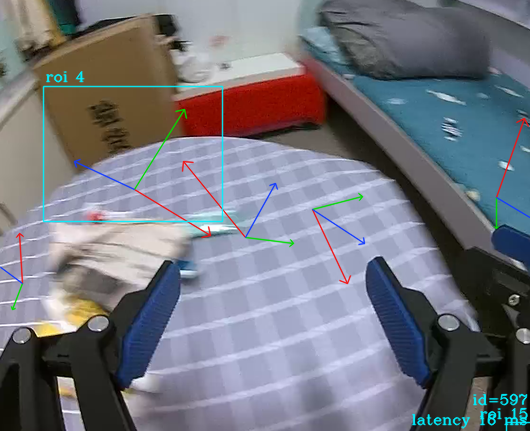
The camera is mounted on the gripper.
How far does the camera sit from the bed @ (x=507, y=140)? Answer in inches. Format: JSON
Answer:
{"value_in": 31.0}
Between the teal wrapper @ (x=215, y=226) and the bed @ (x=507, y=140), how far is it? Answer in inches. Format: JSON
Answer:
{"value_in": 43.7}
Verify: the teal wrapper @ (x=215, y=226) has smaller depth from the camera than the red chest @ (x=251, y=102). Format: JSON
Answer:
{"value": true}
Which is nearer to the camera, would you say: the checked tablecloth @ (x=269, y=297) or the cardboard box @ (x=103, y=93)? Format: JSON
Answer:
{"value": "checked tablecloth"}
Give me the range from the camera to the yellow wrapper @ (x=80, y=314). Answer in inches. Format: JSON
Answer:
{"value_in": 8.1}
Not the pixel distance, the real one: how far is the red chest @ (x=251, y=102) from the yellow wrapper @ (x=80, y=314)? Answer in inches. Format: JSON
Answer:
{"value_in": 53.6}
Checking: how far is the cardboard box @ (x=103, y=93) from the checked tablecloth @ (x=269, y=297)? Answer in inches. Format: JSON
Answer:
{"value_in": 37.1}
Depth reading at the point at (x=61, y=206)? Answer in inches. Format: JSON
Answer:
{"value_in": 14.1}
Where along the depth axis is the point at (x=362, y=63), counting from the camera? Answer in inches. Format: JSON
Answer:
{"value_in": 43.1}
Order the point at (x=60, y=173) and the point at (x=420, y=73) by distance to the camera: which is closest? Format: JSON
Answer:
{"value": "point at (x=60, y=173)"}
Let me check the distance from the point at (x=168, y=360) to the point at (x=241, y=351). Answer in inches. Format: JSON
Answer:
{"value_in": 2.5}
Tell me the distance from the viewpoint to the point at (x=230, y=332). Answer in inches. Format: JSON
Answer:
{"value_in": 9.2}
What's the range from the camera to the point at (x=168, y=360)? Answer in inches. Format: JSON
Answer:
{"value_in": 8.6}
